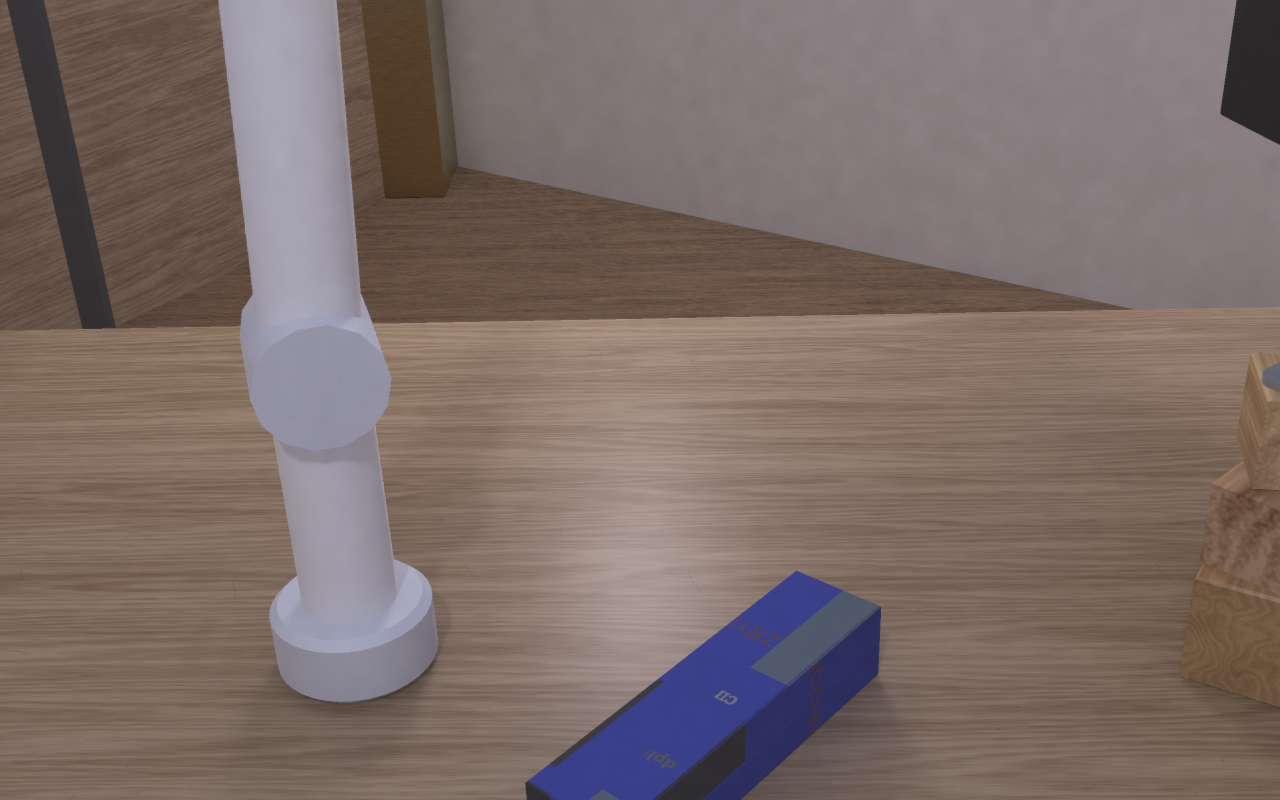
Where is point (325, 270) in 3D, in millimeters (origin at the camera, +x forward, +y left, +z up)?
(615, 124, 51)

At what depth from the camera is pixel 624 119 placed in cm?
369.3

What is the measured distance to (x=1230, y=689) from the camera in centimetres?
67.9

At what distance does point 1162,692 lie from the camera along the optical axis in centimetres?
68.3

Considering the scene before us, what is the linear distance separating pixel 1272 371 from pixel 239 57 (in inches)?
16.96

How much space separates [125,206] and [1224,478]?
114.52 inches

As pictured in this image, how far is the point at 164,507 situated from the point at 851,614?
0.39 m

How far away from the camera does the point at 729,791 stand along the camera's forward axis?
62.3 cm

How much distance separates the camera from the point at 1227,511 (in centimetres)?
65.5

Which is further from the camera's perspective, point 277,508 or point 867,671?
point 277,508

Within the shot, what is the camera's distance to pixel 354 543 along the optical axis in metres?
0.67

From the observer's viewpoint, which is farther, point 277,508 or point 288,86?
point 277,508

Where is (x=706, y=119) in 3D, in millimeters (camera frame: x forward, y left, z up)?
(3560, -152, 642)

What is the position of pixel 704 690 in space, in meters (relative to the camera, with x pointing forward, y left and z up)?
(0.635, -0.026, -0.119)

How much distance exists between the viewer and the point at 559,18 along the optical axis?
367.7 centimetres

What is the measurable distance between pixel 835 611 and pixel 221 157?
9.732 ft

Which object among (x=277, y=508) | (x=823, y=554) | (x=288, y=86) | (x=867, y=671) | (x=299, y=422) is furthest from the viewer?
(x=277, y=508)

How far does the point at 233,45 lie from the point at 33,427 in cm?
44.6

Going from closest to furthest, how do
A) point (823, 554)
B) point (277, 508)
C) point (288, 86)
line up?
point (288, 86), point (823, 554), point (277, 508)

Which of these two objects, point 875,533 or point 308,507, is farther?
point 875,533

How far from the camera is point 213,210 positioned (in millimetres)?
3418

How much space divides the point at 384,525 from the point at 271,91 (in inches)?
8.02

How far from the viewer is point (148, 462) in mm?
894
